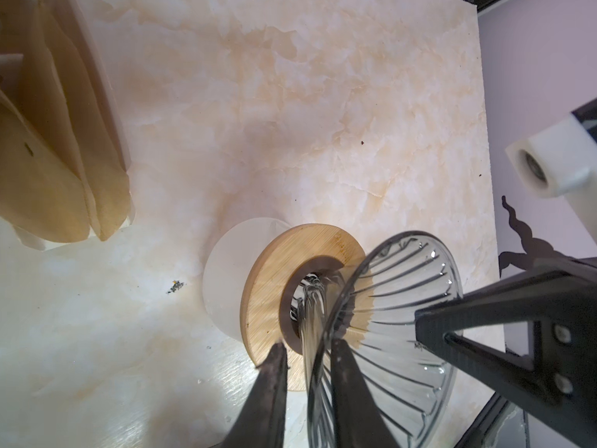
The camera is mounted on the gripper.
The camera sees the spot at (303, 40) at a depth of 26.7cm.
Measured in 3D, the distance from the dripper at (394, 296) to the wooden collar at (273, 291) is 7.1cm.
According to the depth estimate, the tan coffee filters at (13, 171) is 11.3cm from the camera.
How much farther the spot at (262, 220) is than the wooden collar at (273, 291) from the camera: 9.9cm.
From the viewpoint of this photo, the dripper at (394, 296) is 15.2cm away.
